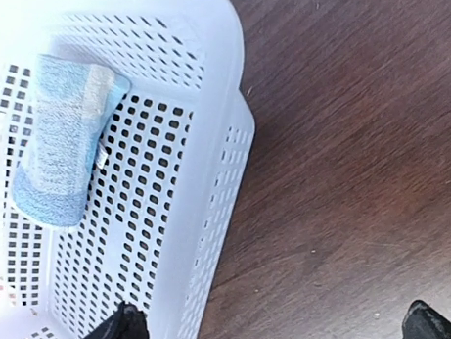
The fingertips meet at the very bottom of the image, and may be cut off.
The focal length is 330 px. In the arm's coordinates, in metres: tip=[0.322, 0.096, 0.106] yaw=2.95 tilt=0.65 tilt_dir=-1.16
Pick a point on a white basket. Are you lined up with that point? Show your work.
White basket: at (38, 287)
Where the gripper would land, going straight down: (342, 257)
Offset right in the image: about -0.304 m
Offset up in the image: about -0.068 m
Image right, in the arm's axes = (cos(yaw), sin(yaw)) = (cos(2.95), sin(2.95)) = (-0.982, 0.190)
Image up, in the arm's axes = (-sin(yaw), cos(yaw)) = (-0.190, -0.982)
Move = offset right * image right + offset up * image up = -0.304 * (-0.982, 0.190) + (-0.068) * (-0.190, -0.982) = (0.311, 0.009) m
New position = tip + move = (0.322, 0.096) + (0.311, 0.009) = (0.633, 0.105) m
Length of the move = sqrt(0.311^2 + 0.009^2) = 0.311 m
Lined up (within 0.02 m)? 0.311 >= 0.02, so no
